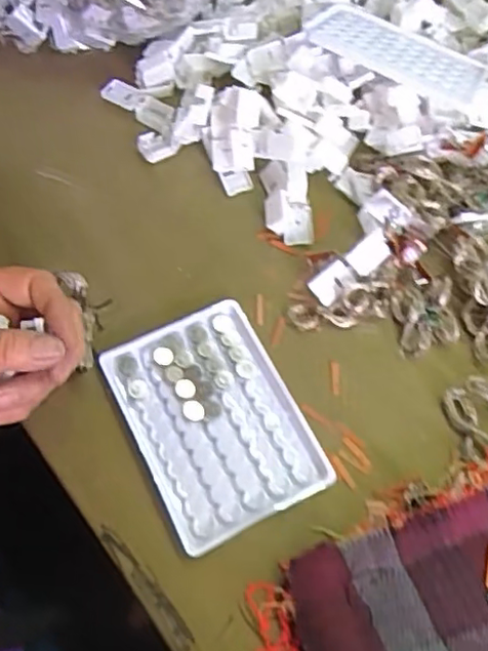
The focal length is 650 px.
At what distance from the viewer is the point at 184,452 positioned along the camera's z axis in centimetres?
38.2

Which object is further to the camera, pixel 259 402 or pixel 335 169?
pixel 335 169

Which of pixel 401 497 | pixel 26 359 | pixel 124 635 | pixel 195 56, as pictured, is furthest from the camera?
pixel 124 635

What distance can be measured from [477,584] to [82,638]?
39.9cm

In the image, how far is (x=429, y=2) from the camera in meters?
0.521

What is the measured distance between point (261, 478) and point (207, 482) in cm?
3.1

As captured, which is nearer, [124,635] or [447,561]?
[447,561]

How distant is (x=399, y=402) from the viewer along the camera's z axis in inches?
15.93

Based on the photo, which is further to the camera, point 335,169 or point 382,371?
point 335,169

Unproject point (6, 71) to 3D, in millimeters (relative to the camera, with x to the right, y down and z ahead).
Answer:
(-184, -197, 500)

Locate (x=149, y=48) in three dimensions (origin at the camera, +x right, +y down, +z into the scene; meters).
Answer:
(-0.071, -0.207, 0.481)

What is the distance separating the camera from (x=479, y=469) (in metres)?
0.381

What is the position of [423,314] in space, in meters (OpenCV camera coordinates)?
(0.115, -0.007, 0.419)

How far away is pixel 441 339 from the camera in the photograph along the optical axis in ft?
1.368

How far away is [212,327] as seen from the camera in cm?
41.1

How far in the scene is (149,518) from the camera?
0.369 metres

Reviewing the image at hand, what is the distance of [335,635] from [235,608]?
0.177ft

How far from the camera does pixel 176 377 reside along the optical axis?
1.302 feet

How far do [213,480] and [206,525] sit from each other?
0.085ft

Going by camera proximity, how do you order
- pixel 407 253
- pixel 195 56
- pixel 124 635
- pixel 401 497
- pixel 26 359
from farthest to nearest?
pixel 124 635
pixel 195 56
pixel 407 253
pixel 401 497
pixel 26 359

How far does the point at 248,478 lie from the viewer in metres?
0.378

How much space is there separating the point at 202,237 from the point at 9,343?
16.8cm

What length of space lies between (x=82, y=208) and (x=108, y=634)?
1.294ft
